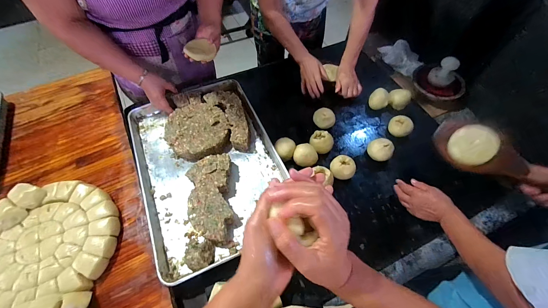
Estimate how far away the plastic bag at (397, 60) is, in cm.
100.8
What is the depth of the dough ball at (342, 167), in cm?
75.1
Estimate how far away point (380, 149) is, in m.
0.750
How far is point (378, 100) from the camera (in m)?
0.866
